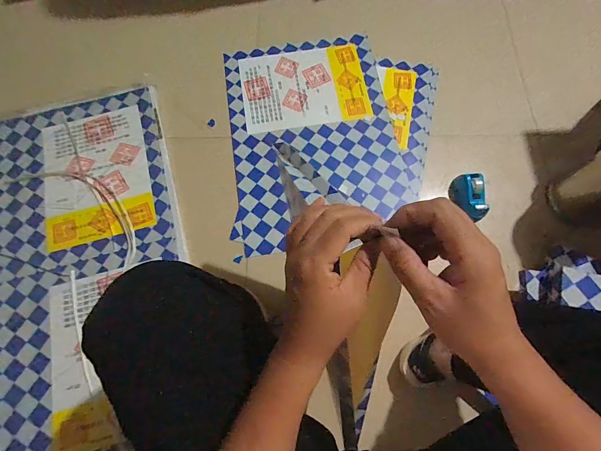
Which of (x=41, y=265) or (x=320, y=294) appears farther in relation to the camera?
(x=41, y=265)

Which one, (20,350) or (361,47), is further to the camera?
(361,47)

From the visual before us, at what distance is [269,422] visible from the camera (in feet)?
0.87

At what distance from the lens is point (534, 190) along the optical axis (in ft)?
2.83

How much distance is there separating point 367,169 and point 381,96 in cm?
25.0

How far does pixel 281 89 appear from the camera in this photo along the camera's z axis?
953 millimetres

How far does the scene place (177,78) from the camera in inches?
38.23

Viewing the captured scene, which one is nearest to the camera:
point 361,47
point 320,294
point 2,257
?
point 320,294

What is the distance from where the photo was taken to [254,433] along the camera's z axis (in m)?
0.26

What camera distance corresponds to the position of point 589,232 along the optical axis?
803 mm

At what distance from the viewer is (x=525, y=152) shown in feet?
2.83

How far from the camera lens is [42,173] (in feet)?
2.81

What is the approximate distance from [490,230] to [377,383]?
1.539 ft

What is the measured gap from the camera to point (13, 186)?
847 mm

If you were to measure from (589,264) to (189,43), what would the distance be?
1.29 metres

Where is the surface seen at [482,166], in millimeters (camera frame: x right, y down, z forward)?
(490, -160, 863)

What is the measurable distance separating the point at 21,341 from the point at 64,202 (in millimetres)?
340

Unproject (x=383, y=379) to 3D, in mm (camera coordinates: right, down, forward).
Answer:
(184, 340, 709)

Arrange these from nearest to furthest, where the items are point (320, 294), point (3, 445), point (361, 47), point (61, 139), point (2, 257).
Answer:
point (320, 294)
point (3, 445)
point (2, 257)
point (61, 139)
point (361, 47)

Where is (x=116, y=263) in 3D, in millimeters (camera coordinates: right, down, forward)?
(-444, 93, 773)

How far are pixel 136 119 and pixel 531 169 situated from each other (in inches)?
42.91

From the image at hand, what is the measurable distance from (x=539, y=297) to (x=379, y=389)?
38.7 cm

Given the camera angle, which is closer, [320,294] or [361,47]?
[320,294]
